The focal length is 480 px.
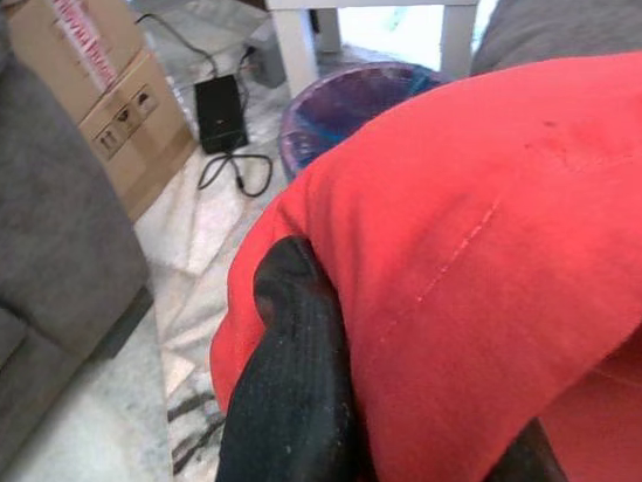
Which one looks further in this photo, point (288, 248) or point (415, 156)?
point (288, 248)

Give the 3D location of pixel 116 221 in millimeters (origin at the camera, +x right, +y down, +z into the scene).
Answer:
(-278, -26, 645)

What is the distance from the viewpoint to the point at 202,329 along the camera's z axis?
79.2cm

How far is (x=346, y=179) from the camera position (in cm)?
7.6

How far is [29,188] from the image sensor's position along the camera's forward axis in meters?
0.52

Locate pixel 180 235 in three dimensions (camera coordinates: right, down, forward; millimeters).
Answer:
(-264, -9, 892)

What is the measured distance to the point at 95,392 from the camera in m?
0.75

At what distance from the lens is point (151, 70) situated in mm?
833

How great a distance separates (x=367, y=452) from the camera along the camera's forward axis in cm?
6.0

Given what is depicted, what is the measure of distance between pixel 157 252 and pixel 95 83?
0.993ft

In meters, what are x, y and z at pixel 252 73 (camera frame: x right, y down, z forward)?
(-0.158, -0.379, 1.083)

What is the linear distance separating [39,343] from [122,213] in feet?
0.65

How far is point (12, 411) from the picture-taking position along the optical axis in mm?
606

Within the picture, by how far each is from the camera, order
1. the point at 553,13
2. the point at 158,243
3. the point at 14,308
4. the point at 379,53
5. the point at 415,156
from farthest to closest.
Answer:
the point at 379,53, the point at 158,243, the point at 14,308, the point at 553,13, the point at 415,156

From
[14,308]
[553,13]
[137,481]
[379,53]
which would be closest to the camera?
[553,13]

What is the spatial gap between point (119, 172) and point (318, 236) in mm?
843

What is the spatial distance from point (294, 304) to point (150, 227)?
0.90m

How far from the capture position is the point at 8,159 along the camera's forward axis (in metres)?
0.48

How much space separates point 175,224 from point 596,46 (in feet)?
2.56

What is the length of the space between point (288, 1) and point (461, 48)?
0.905 ft

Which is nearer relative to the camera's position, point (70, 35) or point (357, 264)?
point (357, 264)

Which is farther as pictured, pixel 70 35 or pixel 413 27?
pixel 413 27

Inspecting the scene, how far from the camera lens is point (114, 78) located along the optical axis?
77.5 cm
